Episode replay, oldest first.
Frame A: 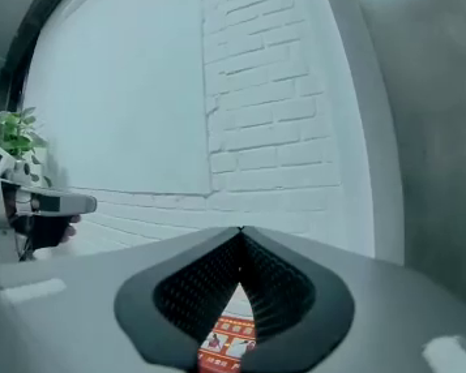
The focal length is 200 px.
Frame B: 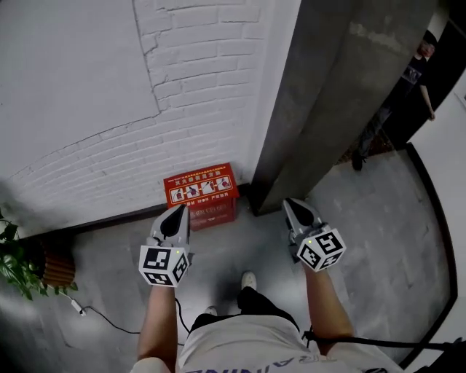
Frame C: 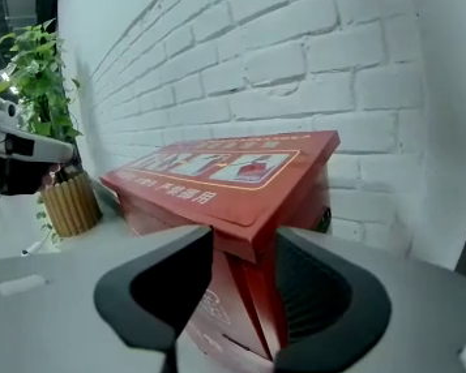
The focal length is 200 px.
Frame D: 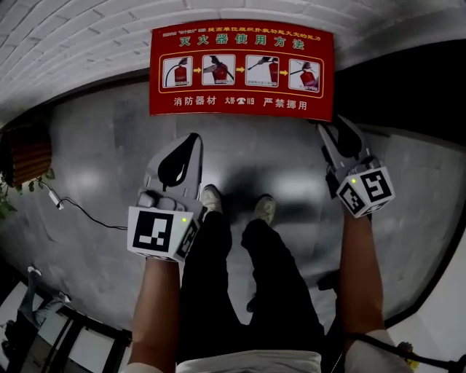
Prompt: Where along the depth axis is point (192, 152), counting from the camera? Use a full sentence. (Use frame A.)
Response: The z-distance from the camera to point (192, 152) is 631 mm.

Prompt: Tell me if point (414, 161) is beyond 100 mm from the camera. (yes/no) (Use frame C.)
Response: yes

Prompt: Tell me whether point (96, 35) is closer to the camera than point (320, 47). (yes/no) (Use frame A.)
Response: no

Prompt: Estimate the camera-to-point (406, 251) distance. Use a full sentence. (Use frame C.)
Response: Point (406, 251) sits 258 mm from the camera.

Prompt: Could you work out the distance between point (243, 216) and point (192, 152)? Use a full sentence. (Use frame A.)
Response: Point (243, 216) and point (192, 152) sit about 261 mm from each other.

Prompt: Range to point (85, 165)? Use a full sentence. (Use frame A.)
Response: Point (85, 165) lies at roughly 988 mm from the camera.

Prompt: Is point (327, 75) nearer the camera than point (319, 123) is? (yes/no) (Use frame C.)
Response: yes

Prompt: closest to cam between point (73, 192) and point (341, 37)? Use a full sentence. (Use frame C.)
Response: From the camera's viewpoint, the closer of point (73, 192) and point (341, 37) is point (341, 37).

